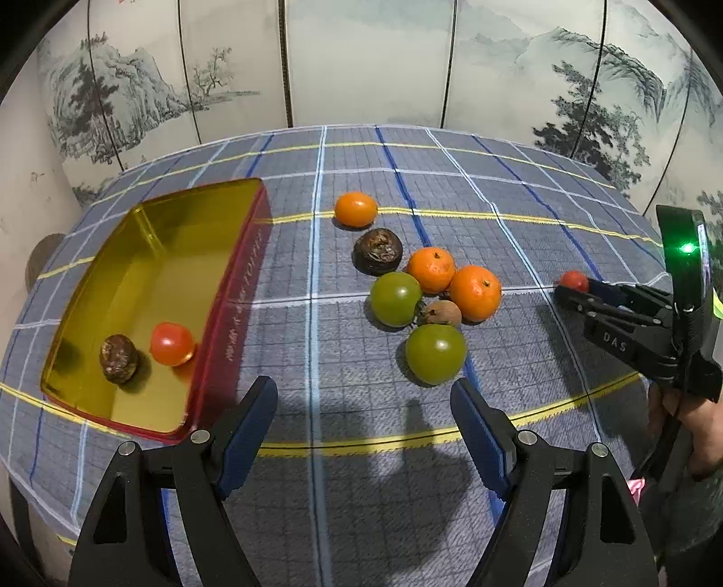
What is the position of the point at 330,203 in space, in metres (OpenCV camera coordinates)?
(-0.035, -0.111, 0.288)

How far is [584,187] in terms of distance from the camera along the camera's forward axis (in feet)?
1.307

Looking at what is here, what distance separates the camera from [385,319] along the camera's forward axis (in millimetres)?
180

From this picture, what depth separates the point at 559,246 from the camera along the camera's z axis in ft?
0.858

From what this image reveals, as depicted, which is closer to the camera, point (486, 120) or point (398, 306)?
point (398, 306)

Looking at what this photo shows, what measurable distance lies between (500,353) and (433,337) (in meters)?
0.068

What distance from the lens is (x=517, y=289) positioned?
21.9cm

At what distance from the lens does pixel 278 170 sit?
1.133ft

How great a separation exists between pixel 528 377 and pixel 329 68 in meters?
0.885

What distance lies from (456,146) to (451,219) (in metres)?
0.258

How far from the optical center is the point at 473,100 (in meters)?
0.651

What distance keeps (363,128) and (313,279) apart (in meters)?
0.407

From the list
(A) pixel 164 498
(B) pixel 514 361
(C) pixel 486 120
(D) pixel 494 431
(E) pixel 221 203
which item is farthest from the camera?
(C) pixel 486 120

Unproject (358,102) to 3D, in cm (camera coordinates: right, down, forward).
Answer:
(-1.2, -62.7, 68.9)

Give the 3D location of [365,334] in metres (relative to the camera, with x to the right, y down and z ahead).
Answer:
(0.002, 0.020, 0.191)

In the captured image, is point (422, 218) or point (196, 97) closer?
point (422, 218)

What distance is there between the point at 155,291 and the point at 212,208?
0.107 meters

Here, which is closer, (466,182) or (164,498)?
(164,498)

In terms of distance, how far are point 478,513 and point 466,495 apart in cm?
1.5

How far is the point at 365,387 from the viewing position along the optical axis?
0.549ft

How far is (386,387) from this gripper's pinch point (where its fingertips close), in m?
0.043

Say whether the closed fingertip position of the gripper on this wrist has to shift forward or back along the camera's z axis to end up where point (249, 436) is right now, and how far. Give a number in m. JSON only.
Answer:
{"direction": "back", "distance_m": 0.051}

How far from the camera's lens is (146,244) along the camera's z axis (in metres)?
0.252

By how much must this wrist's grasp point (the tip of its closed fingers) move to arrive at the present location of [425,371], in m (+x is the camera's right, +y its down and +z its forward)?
(0.036, 0.003, 0.022)

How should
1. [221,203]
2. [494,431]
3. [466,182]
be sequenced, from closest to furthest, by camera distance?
[494,431] → [221,203] → [466,182]

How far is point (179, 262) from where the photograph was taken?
9.16 inches

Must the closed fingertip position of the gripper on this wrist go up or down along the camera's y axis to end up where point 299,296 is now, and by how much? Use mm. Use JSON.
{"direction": "up", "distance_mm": 41}
